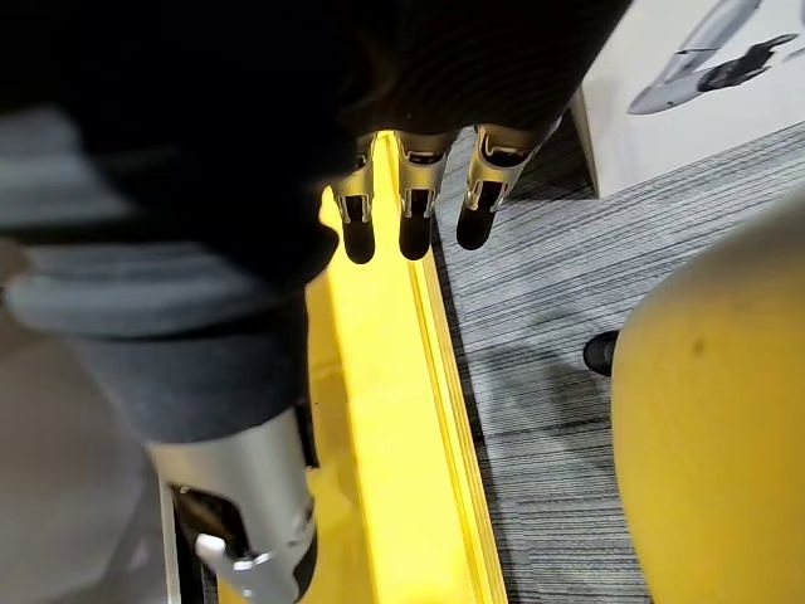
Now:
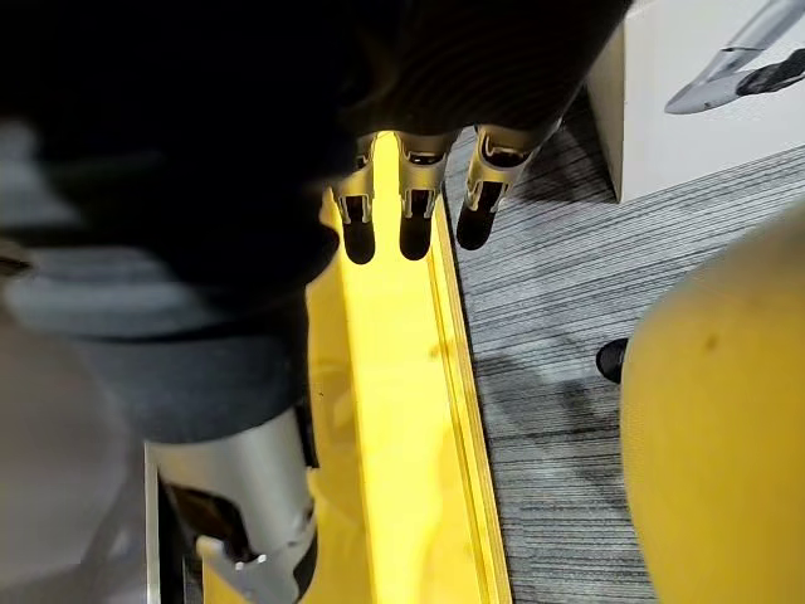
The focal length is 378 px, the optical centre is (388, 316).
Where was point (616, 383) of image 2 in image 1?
[605, 376]
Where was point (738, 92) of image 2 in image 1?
[700, 89]
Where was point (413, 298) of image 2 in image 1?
[397, 306]
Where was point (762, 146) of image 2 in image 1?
[734, 136]
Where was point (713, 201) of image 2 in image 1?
[691, 192]
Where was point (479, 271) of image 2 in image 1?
[466, 272]
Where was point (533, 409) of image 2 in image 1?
[525, 405]
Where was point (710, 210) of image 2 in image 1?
[687, 201]
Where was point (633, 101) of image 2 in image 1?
[593, 106]
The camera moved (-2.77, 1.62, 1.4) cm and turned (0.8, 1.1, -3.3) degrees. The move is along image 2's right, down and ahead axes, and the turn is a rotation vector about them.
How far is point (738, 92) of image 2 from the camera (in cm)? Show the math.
In image 1: (700, 89)
Lens distortion: too large to triangulate
Estimated depth ≈ 32.0 cm
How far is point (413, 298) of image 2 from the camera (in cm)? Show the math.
In image 1: (397, 306)
Lens distortion: small
Without the rotation = (397, 306) rotated by (-0.8, -1.1, 3.3) degrees = (390, 312)
Shift in x = 390 - 413 = -23 px
Pixels from centre = 390 - 388 = 2 px
Depth = (focal length * move right - pixels from centre * move ahead) / shift = (378 * (-2.77) - 2 * 1.4) / (-23) = (-1047.06 - 2.8) / (-23) = -1049.86 / (-23) = 45.6 cm
